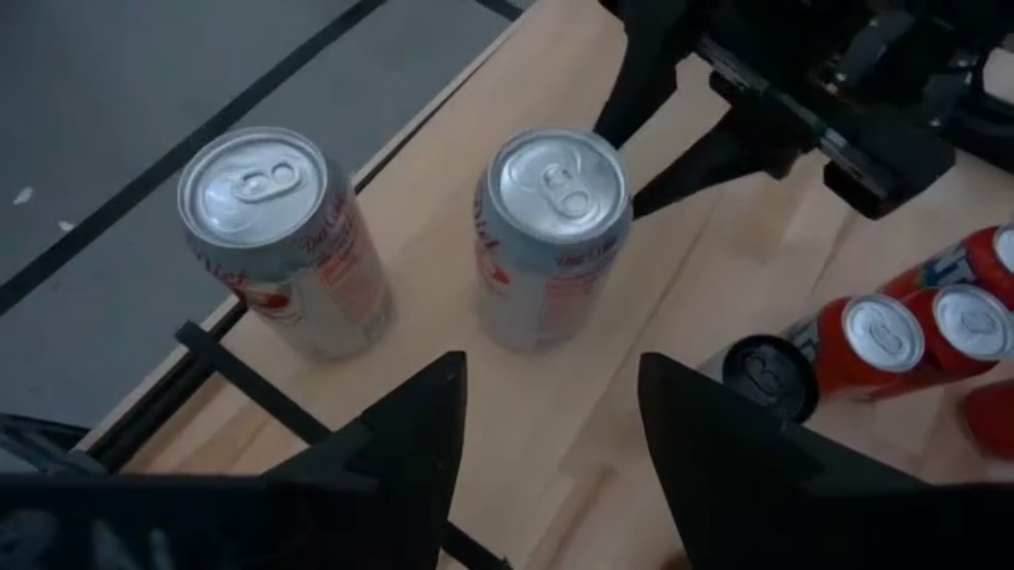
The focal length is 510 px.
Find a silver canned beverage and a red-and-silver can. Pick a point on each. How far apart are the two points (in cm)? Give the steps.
Silver canned beverage: pixel (279, 239), depth ≈ 18.2 cm
Red-and-silver can: pixel (861, 341), depth ≈ 33.5 cm
Offset across the image ≈ 31.7 cm
Depth offset = 33.5 - 18.2 = 15.3 cm
Total distance = √(offset across the image² + depth offset²) = √(31.7² + 15.3²) = 35.2 cm
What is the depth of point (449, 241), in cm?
32.1
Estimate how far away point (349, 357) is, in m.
0.289
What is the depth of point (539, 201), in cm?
18.9
